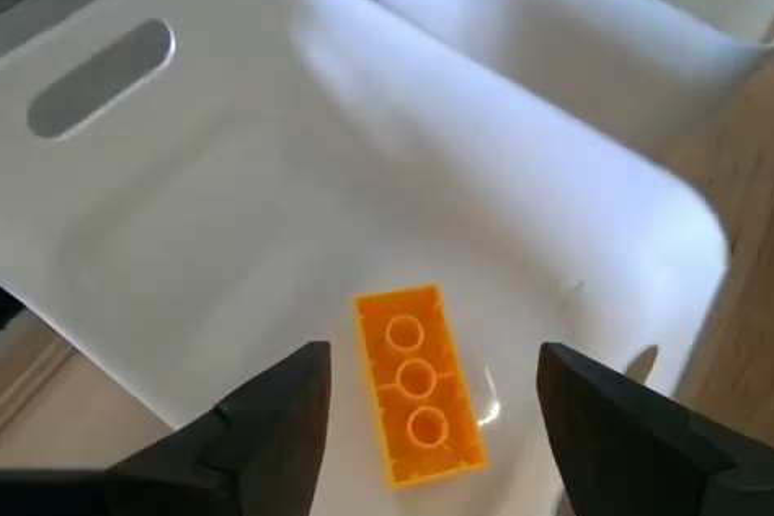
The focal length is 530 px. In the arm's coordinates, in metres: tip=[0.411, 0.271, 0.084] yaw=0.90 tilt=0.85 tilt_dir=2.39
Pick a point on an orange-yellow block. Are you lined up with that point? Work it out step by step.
Orange-yellow block: pixel (430, 433)
Spot straight below the gripper: (410, 437)
Gap right in the picture ≈ 0.007 m
Gap up in the picture ≈ 0.001 m
Picture right, in the arm's axes = (cos(yaw), sin(yaw)) = (cos(0.90), sin(0.90)) = (0.622, 0.783)
Picture up, in the arm's axes = (-sin(yaw), cos(yaw)) = (-0.783, 0.622)
Move = gap right × picture right + gap up × picture up = 0.007 × (0.622, 0.783) + 0.001 × (-0.783, 0.622) = (0.004, 0.006) m
Goal = tip + move = (0.411, 0.271) + (0.004, 0.006) = (0.415, 0.277) m
Length of the move = √(0.004² + 0.006²) = 0.007 m
Lined up (within 0.02 m)? 0.007 < 0.02, so yes
